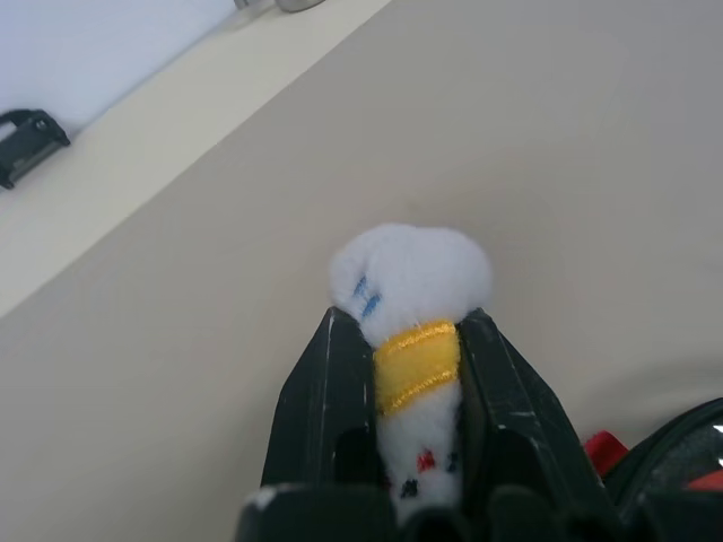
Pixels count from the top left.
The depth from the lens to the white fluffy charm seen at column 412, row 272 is 82mm.
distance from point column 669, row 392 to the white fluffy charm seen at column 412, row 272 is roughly 122mm
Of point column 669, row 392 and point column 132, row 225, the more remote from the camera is point column 132, row 225.
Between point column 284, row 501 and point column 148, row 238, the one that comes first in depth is point column 284, row 501.
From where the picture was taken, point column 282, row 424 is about 63mm away.
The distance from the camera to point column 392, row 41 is 369mm.
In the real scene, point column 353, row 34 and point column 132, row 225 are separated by 256mm, point to point.
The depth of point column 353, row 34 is 404mm.
